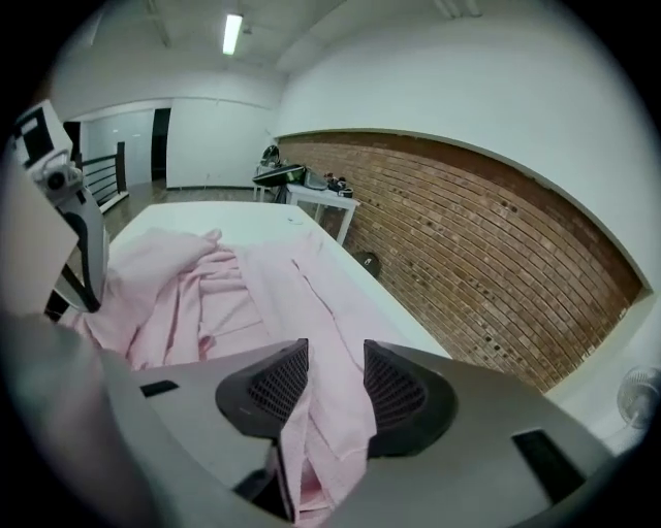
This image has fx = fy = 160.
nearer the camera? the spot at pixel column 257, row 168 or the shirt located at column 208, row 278 shirt located at column 208, row 278
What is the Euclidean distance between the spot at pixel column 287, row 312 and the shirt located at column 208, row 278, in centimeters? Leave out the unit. 13.3
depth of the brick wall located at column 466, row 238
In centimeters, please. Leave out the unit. 82.8
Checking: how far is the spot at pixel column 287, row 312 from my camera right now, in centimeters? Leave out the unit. 19.6
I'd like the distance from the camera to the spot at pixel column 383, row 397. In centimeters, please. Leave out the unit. 7.3
